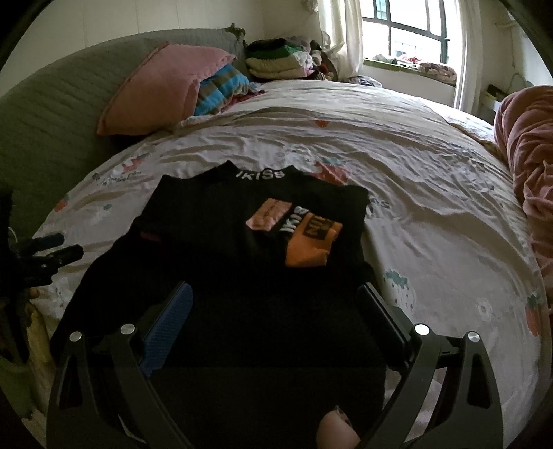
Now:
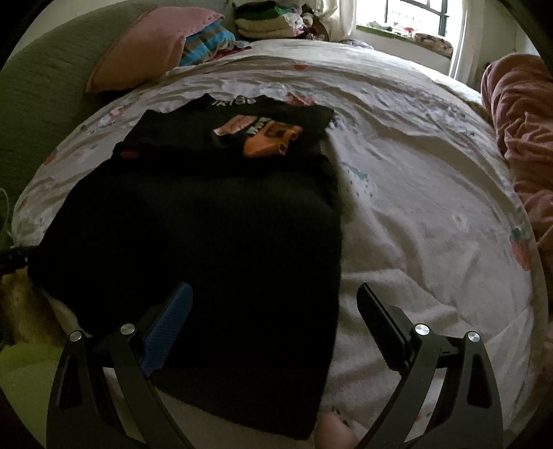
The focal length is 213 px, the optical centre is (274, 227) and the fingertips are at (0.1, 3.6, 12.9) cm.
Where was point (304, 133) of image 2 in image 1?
[343, 229]
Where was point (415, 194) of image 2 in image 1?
[447, 291]
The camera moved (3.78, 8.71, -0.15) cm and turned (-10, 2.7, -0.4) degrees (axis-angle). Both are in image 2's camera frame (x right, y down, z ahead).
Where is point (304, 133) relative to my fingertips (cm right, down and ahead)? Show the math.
Match in image 1: (343, 229)
Lens distortion: too large to triangulate
Estimated depth: about 26.9 cm
Right of the camera: about 4.0 cm
Down from the camera: about -12.8 cm
From the fingertips = (right, down, depth) - fingertips = (4.0, -12.8, 26.9) - (0.1, 3.6, 12.9) = (3.9, -16.4, 14.0) cm
Between the fingers? no
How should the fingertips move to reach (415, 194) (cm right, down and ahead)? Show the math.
Match in image 1: (447, 291)
Lens distortion: too large to triangulate
Estimated depth: about 21.0 cm
Right of the camera: about 16.7 cm
Down from the camera: about -3.8 cm
From the fingertips = (right, down, depth) - fingertips = (16.7, -3.8, 21.0) - (0.1, 3.6, 12.9) = (16.6, -7.4, 8.1) cm
Between the fingers? no
